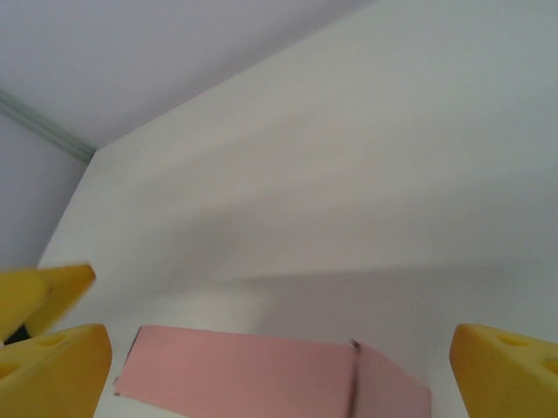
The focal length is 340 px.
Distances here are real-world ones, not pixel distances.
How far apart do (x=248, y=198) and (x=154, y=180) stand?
0.759 ft

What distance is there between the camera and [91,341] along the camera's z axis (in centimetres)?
8.5

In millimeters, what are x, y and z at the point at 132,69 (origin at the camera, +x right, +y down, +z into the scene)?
(-281, -264, 639)

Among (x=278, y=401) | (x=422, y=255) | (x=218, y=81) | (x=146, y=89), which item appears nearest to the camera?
(x=278, y=401)

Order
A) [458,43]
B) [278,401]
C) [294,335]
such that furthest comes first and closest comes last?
[458,43]
[294,335]
[278,401]

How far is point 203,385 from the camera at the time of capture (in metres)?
0.164

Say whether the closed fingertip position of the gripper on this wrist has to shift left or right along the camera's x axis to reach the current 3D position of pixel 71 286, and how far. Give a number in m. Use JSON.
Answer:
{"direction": "left", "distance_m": 0.161}

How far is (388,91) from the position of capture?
33.5 centimetres

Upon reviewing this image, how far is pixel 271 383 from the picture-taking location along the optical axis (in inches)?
5.66

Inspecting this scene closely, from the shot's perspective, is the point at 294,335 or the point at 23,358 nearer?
the point at 23,358

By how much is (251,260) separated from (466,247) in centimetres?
18.9

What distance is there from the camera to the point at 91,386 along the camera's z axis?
8.5cm

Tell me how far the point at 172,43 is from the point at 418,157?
489mm

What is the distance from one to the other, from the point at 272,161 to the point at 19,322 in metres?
0.279

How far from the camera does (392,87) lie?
1.096 ft

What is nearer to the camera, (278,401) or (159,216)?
(278,401)

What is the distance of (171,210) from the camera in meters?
0.469

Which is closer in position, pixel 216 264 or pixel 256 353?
pixel 256 353

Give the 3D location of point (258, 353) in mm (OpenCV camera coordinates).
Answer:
(-10, 66, 156)

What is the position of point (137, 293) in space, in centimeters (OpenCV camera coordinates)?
(-17.8, 10.6, 42.1)

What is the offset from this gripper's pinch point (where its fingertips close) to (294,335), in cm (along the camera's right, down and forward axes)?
(1.0, 6.4, 17.4)

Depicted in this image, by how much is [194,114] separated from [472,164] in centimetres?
45.1

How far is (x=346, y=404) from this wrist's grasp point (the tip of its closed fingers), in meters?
0.051

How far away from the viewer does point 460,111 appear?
0.276 m

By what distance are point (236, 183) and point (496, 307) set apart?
0.291m

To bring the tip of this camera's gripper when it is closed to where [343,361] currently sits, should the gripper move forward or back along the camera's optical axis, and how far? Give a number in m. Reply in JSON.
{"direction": "forward", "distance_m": 0.037}

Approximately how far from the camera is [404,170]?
281 mm
